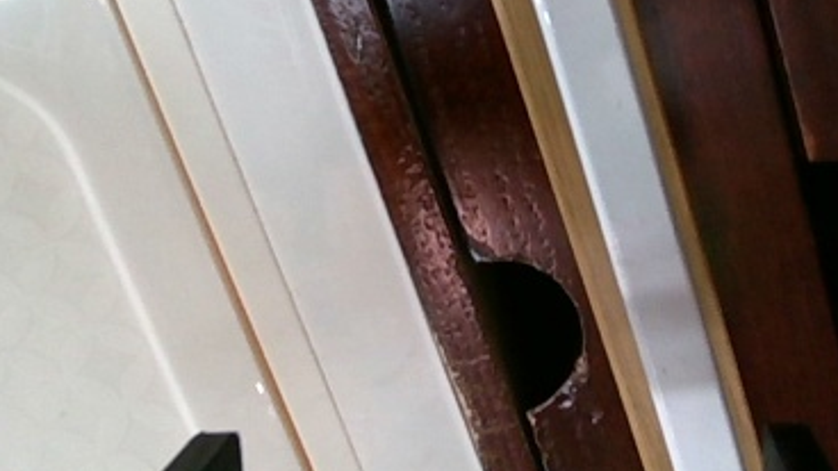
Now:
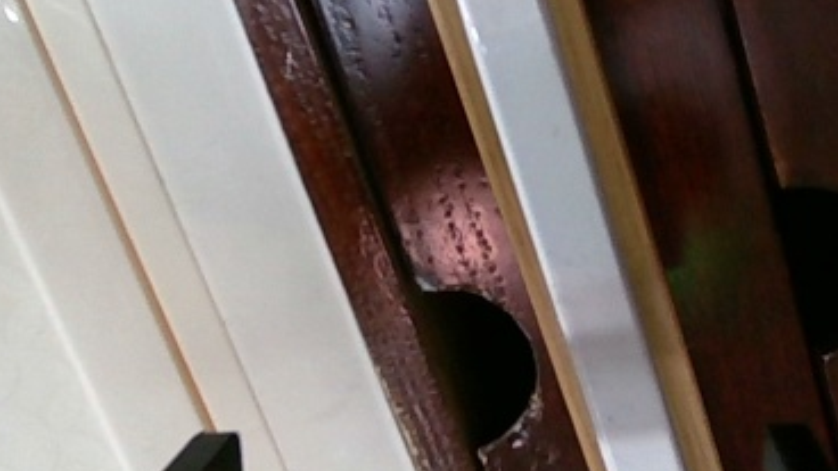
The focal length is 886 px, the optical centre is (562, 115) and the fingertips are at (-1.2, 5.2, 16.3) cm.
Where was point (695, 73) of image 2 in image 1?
[731, 57]
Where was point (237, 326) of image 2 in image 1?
[304, 296]
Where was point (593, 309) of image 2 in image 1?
[649, 269]
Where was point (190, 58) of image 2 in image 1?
[265, 43]
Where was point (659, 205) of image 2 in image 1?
[696, 180]
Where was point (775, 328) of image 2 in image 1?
[802, 293]
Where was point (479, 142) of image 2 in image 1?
[534, 120]
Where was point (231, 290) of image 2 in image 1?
[298, 261]
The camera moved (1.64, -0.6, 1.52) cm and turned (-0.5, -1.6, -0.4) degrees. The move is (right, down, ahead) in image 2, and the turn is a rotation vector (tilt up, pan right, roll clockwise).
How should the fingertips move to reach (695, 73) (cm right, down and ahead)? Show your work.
Same point in image 1: (731, 57)
Lens distortion: small
With the camera's turn undone = (731, 57) rotated by (0.5, 1.6, 0.4) degrees = (757, 50)
Disparity in x = 757 - 695 = 62 px
Pixels from centre = 757 - 562 = 195 px
Depth = (focal length × move right - pixels from centre × move ahead) / disparity = (886 × 1.64 - 195 × 1.52) / 62 = (1453.04 - 296.4) / 62 = 1156.64 / 62 = 18.7 cm
Right of the camera = (x - centre x) × depth / focal length = (695 - 562) × 18.7 / 886 = 2.8 cm
Down from the camera = (y - centre y) × depth / focal length = (73 - 115) × 18.7 / 886 = -0.9 cm
From the fingertips = (right, down, depth) - fingertips = (2.8, -0.9, 18.7) - (-1.2, 5.2, 16.3) = (4.0, -6.1, 2.4) cm
Between the fingers? no
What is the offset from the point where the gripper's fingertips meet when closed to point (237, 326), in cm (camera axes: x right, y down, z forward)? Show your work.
Same point in image 1: (304, 296)
Lens distortion: small
With the camera's turn undone = (304, 296) rotated by (0.5, 1.6, 0.4) degrees = (330, 285)
Disparity in x = 330 - 237 = 93 px
Pixels from centre = 330 - 562 = -232 px
Depth = (focal length × move right - pixels from centre × move ahead) / disparity = (886 × 1.64 - (-232) × 1.52) / 93 = (1453.04 - (-352.64)) / 93 = 1805.68 / 93 = 19.4 cm
Right of the camera = (x - centre x) × depth / focal length = (237 - 562) × 19.4 / 886 = -7.1 cm
Down from the camera = (y - centre y) × depth / focal length = (326 - 115) × 19.4 / 886 = 4.6 cm
From the fingertips = (right, down, depth) - fingertips = (-7.1, 4.6, 19.4) - (-1.2, 5.2, 16.3) = (-5.9, -0.6, 3.1) cm
Between the fingers? no
